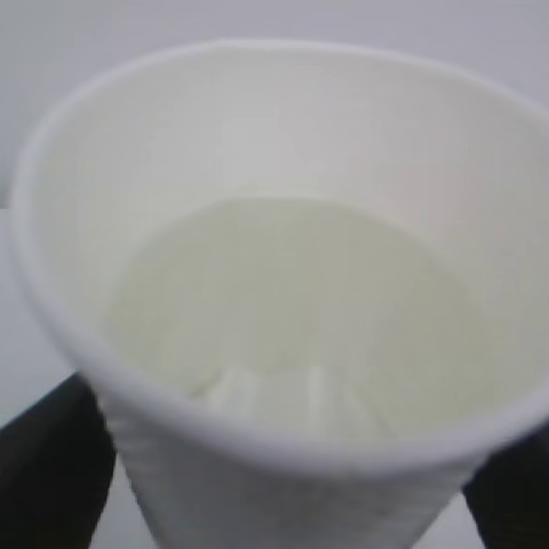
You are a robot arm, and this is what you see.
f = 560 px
Operator: What planar nudge makes the fingers point straight at the cup (m)?
Robot: 0.024 m to the right; 0.054 m up.
Operator: Project the fingertip-to-cup vector onto the approach axis: how long is it (m)?
Robot: 0.017 m.
